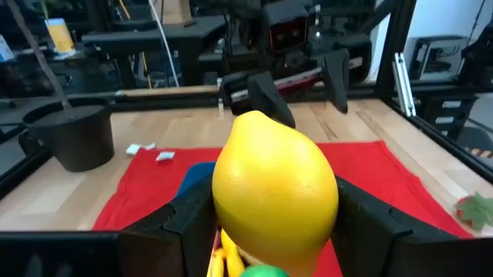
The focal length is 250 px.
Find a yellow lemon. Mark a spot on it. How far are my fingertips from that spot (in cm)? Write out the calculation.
Where the fingertips would meet: at (272, 184), depth ≈ 11.0 cm
Yellow lemon: at (273, 188), depth ≈ 7.7 cm
Forward = object depth - fingertip depth = 7.7 - 11.0 = -3.3 cm
Right of the fingertips ≈ -0.2 cm
Down from the fingertips ≈ -0.4 cm
Straight-line distance = √(forward² + right² + down²) = √((-3.3)² + (-0.2)² + (-0.4)²) = 3.3 cm
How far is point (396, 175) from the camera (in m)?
0.371
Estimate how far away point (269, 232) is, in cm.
7.7
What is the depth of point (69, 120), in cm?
37.0
